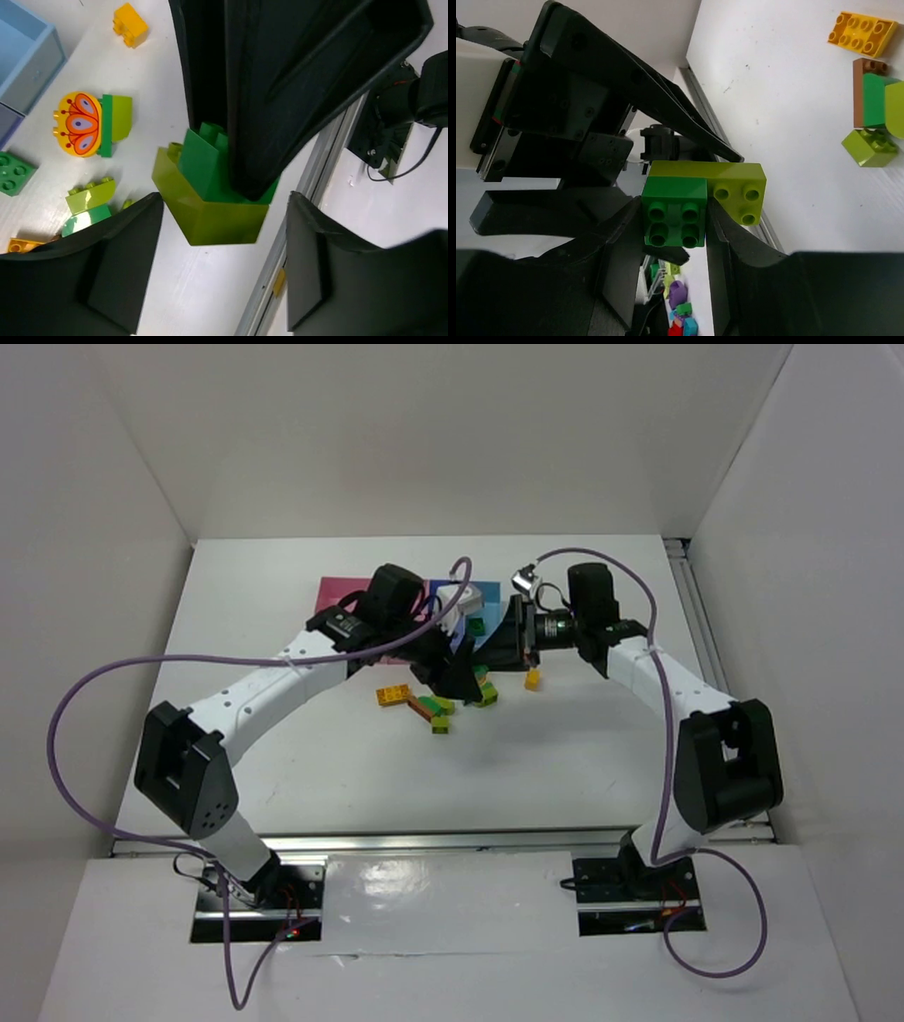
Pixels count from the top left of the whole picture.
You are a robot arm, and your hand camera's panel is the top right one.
From the spot at pixel [731, 304] to the green brick at [675, 210] it is 2.9 in.
Measured from the camera, the green brick at [675, 210] is 5.2 in away.
Seen from the camera, the spot at pixel [632, 282] lies further off than the spot at pixel [731, 304] by about 1.8 in.
Measured point to point, the spot at pixel [647, 25] and the spot at pixel [610, 295] are 28.6 in apart.
The camera is separated from the spot at pixel [703, 207] by 5.2 in.
Of the spot at pixel [595, 165] and the spot at pixel [610, 295], the one with the larger depth is the spot at pixel [595, 165].
